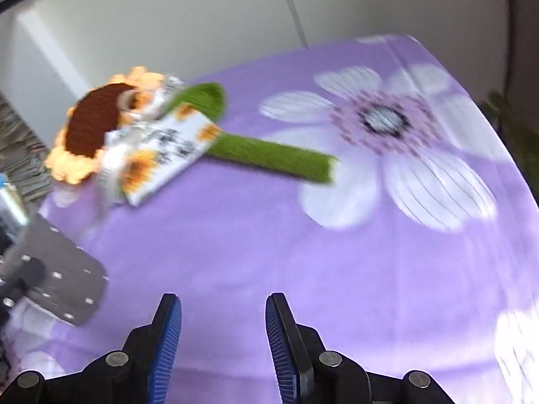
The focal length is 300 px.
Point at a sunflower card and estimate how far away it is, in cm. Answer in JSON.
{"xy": [173, 142], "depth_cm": 29.4}
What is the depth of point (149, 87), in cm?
37.3
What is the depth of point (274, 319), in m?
0.102
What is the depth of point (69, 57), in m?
0.614
